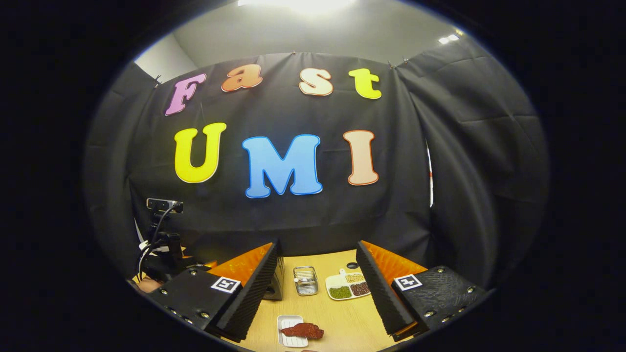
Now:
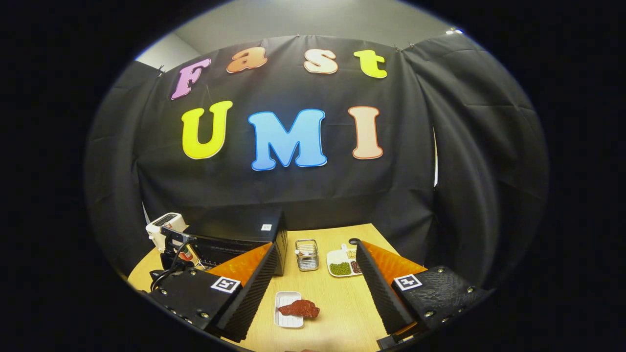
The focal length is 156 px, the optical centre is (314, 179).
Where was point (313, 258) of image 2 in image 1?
[312, 285]
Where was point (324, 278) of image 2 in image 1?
[324, 301]
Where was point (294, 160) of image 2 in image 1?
[289, 187]
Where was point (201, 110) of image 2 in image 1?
[195, 131]
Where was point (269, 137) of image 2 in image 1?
[264, 163]
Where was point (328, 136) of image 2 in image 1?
[323, 163]
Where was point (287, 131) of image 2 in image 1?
[282, 157]
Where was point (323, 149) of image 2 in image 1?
[318, 176]
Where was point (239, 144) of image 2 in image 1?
[233, 169]
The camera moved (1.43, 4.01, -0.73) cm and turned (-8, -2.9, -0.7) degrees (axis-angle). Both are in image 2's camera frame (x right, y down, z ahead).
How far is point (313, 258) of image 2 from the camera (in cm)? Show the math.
In image 1: (312, 285)
Lens distortion: too large to triangulate
Depth by eye ≈ 47.3 cm
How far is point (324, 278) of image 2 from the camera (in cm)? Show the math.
In image 1: (324, 301)
Lens distortion: too large to triangulate
Depth by eye ≈ 40.4 cm
